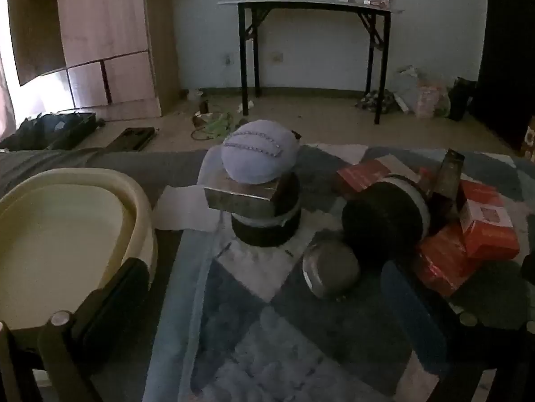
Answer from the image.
Query: Taking the black cylinder as the reference point, is the cream tub @ 42,227 to the right or to the left in the picture?
Result: left
Query: Is the blue cap @ 260,157 too wide for gripper fingers that max out at 3.7 cm?
Result: yes
Query: Taking the small metal tin @ 331,267 as the fixed target, in which direction, right or left, must the cream tub @ 42,227 travel within the frame?
Result: right
Query: Along the camera's axes, how far is it from the cream tub @ 42,227 to the blue cap @ 260,157 in each of left/right, up/down and forward/back?
Result: right by 27.3 cm, up by 7.4 cm and back by 7.2 cm
Query: Ignoring left and right, is the small metal tin @ 331,267 up or down from the blue cap @ 260,157 in the picture?
Result: down
